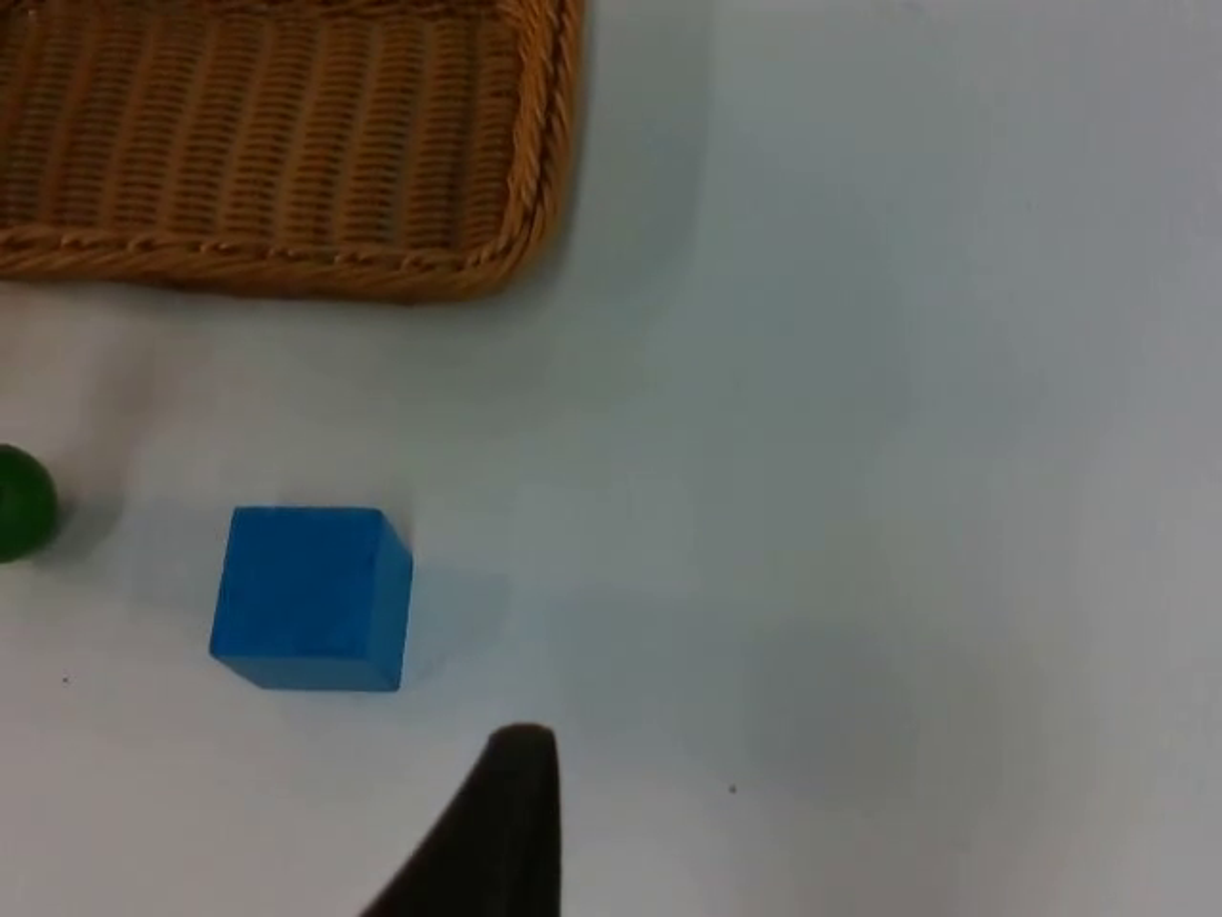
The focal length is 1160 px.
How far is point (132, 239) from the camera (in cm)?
41.0
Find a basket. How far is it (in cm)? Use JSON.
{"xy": [268, 172], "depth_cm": 47.5}
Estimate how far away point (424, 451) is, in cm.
43.8
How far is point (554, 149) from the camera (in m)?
0.413
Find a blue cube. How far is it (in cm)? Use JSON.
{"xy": [310, 598], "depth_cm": 36.5}
